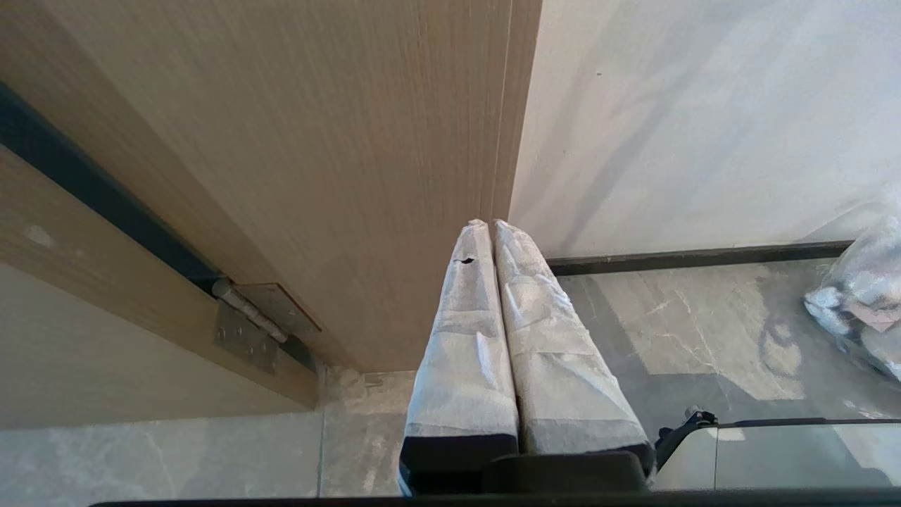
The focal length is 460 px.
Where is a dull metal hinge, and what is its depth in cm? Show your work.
Pixel: (242, 339)
Endpoints: (235, 356), (254, 325)
Apparent size = √((254 - 235)² + (356 - 325)²) = 36 px
Actual size ≈ 4.0 cm
Depth = focal length · actual size / apparent size = 460 · 4.0 / 36 = 51.1 cm
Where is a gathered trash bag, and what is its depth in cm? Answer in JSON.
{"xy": [852, 305], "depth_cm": 72.9}
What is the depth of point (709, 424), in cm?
49.1
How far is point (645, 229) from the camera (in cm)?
70.2
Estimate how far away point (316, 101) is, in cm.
23.2
